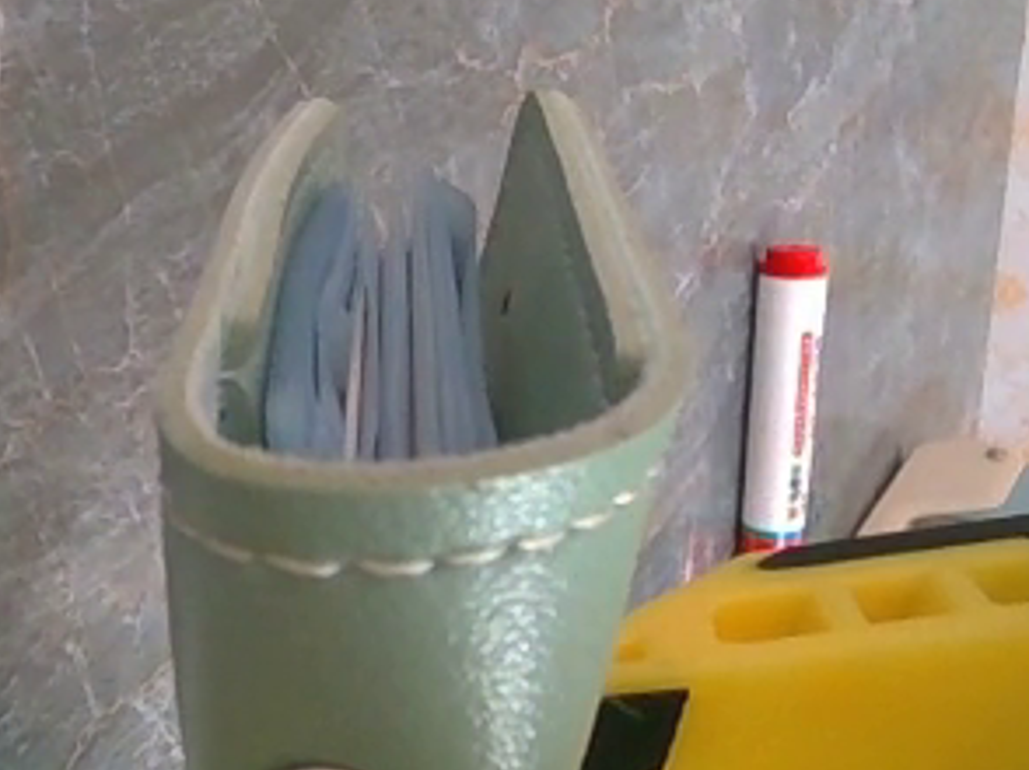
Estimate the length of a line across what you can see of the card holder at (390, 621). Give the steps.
True span: about 1.8 cm
Opposite edges: (169, 606), (590, 723)
Span in pixels = sqrt((590 - 169)^2 + (723 - 606)^2) = 437 px
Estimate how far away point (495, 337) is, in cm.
9.0
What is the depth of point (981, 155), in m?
0.48
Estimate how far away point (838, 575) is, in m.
0.13
